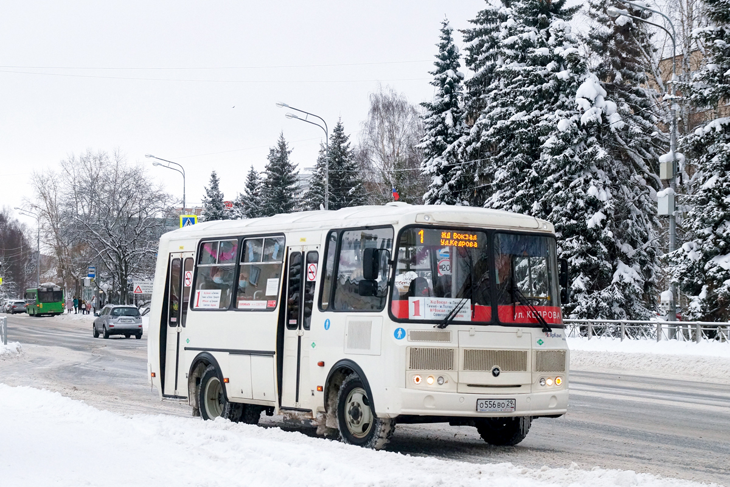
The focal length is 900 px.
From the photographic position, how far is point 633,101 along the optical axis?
4047 cm

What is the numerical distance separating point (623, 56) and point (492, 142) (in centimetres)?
865

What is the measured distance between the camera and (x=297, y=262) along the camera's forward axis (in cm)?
1149

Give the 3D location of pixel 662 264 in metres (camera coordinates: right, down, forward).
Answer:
(11.72, 0.83, 35.47)

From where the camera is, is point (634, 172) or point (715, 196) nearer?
point (715, 196)

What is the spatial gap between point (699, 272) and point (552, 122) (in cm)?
946

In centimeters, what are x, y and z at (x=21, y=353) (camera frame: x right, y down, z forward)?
(-1156, 369, 3027)

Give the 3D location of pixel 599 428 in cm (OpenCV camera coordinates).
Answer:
(316, 249, 1213)

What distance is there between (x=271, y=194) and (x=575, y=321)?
38329 millimetres

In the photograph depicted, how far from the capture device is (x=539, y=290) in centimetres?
1045

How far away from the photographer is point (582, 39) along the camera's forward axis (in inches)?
1628

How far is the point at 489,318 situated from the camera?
9.86m

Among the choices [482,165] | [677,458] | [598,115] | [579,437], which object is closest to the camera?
[677,458]

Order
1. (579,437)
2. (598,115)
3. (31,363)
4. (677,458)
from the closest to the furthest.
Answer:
(677,458)
(579,437)
(31,363)
(598,115)

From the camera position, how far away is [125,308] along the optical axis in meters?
45.4

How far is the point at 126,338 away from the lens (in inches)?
1778

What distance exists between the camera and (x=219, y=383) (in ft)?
41.8

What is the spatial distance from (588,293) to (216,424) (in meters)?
26.4

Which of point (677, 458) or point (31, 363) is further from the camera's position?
point (31, 363)

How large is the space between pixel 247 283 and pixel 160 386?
9.37 feet

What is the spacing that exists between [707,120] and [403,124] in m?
37.3

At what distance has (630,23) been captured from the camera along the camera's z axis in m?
41.8
